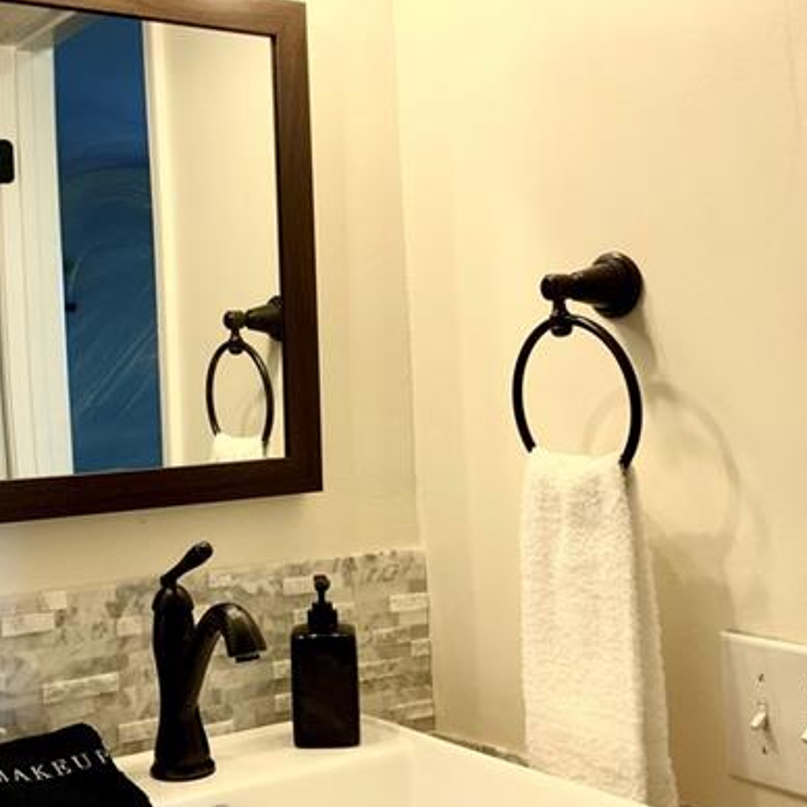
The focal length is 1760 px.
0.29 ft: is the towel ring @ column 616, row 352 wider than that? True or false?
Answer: True
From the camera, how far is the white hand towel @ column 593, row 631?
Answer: Around 5.3 ft
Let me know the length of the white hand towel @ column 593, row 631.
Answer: Around 1.0 ft
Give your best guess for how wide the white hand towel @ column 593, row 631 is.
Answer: Around 0.4 ft
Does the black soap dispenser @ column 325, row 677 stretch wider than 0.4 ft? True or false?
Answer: False
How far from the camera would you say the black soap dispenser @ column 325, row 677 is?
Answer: Around 5.8 ft
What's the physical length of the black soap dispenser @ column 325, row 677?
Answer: Around 0.6 ft
